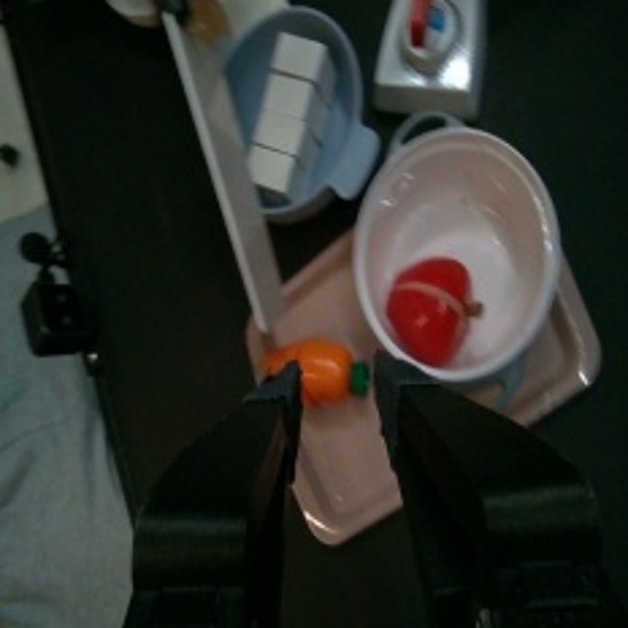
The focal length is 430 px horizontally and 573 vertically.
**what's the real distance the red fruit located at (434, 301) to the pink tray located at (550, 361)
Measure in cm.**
8.6 centimetres

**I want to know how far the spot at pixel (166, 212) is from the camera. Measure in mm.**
386 millimetres

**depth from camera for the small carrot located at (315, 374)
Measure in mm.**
298 millimetres

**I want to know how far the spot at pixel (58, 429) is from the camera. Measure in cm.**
52.4 centimetres

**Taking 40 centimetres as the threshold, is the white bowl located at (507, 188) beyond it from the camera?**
no

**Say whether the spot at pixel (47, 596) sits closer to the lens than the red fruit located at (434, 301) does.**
no

